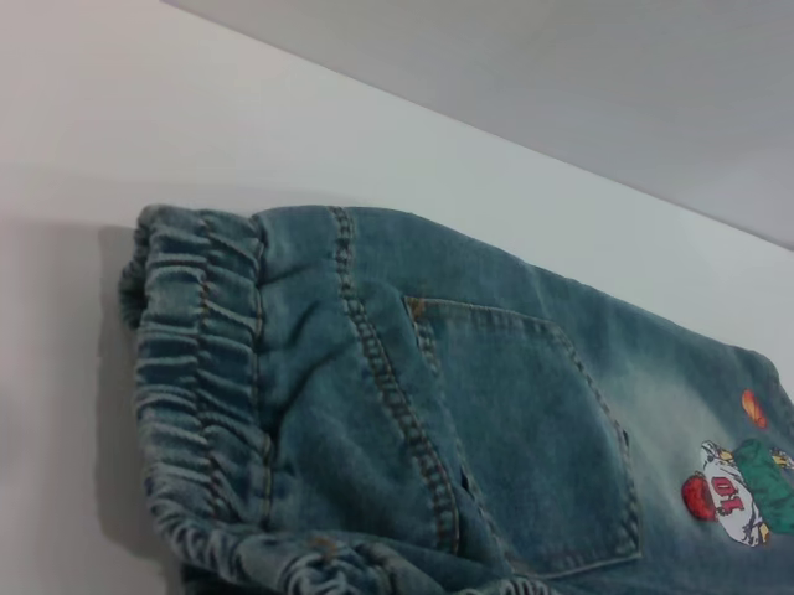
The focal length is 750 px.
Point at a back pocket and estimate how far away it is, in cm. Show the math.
Pixel: (544, 445)
Endpoints: (498, 309), (578, 571)
Span in pixels = sqrt((578 - 498)^2 + (571 - 309)^2) = 274 px
Real span: about 12.1 cm
Distance from the camera = focal length * real span / span in pixels = 750 * 12.1 / 274 = 33.1 cm
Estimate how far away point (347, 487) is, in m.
0.244
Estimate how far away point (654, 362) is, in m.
0.455
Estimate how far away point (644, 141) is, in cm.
51.8
